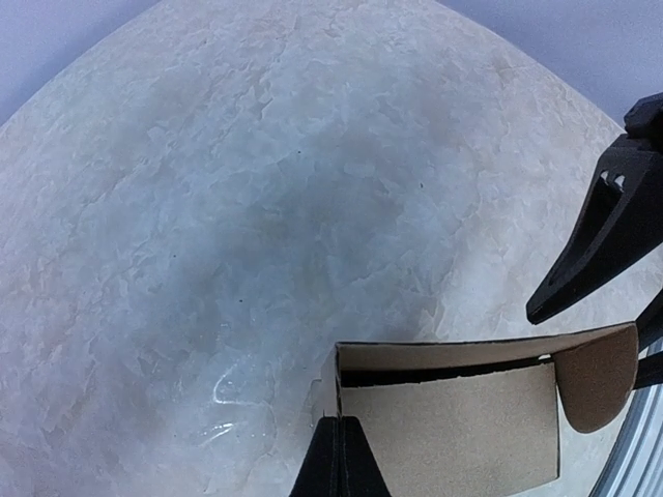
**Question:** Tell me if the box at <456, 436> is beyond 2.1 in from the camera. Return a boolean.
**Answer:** True

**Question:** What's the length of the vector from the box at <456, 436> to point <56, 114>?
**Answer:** They're about 44.4 cm apart.

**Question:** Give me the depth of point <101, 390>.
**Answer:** Point <101, 390> sits about 21.4 cm away.

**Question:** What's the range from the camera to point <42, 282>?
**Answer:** It's roughly 23.5 cm from the lens.

